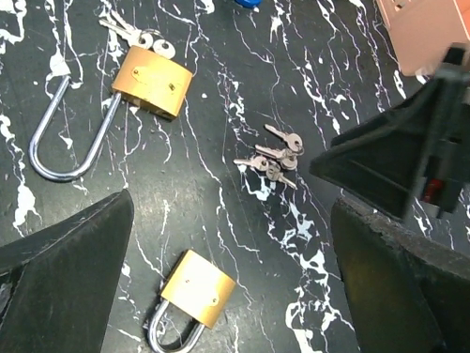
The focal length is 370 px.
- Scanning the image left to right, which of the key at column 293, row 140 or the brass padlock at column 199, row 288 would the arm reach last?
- The key.
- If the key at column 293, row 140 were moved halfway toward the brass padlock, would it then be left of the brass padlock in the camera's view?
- No.
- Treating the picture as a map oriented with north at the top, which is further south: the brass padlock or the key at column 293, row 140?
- The brass padlock.
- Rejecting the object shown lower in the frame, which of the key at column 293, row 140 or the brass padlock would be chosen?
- The key.
